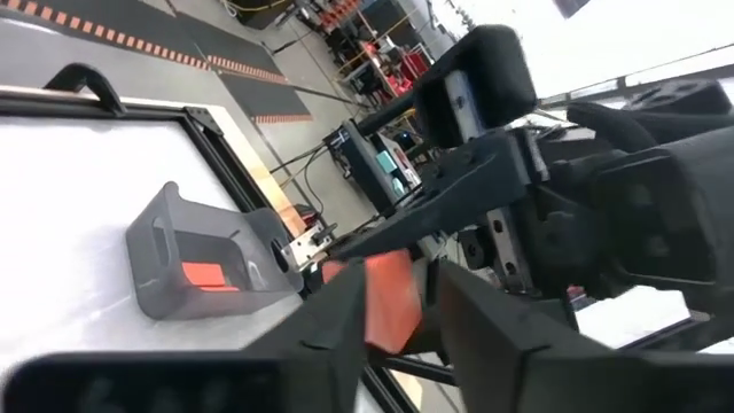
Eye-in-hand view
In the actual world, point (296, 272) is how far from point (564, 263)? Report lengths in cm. 42.4 centimetres
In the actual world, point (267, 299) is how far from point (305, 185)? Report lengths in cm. 256.5 centimetres
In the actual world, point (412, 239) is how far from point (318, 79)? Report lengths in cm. 516.7 centimetres
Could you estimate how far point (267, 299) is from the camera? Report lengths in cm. 48.7 centimetres
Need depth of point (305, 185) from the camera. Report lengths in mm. 3003 millimetres
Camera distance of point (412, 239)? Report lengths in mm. 143 millimetres
